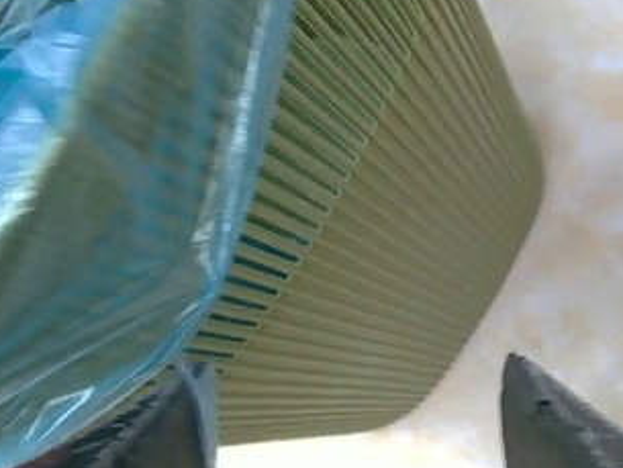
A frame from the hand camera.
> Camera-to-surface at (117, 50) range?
132 mm
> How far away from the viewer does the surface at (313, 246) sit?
227 mm
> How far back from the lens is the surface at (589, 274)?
379 mm
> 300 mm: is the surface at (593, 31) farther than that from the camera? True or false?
true
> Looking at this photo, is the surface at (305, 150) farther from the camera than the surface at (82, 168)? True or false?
true
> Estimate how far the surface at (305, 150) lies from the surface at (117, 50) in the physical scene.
79 mm
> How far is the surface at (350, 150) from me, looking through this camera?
223 mm
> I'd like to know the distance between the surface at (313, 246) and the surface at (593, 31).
256 mm
